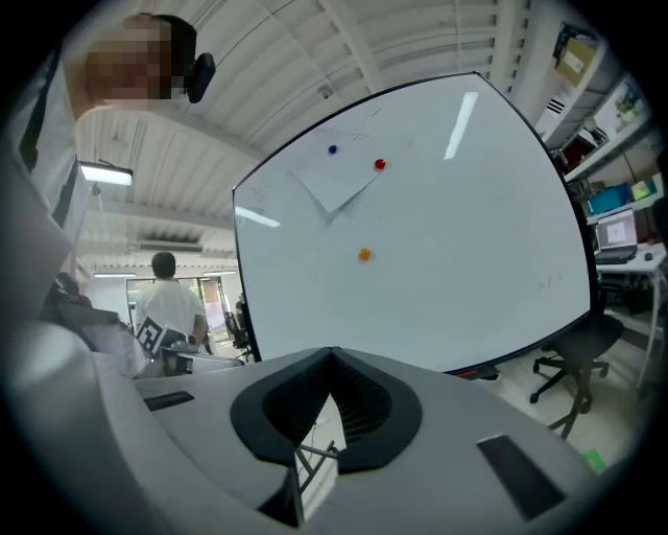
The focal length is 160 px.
Prompt: At what distance from the camera does the point at (195, 190) appear, in cm? No need to be exact. Leave out the unit.
Response: 171

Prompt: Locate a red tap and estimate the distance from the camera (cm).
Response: no red tap visible

Prompt: Point to the whiteboard, then give the depth in cm.
Response: (439, 241), 33 centimetres

Prompt: Tell me the distance from the camera to the point at (252, 226). Use cm. No need to be exact. Leave out the unit.
Response: 60

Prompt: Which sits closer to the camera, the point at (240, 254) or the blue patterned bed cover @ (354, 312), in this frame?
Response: not visible

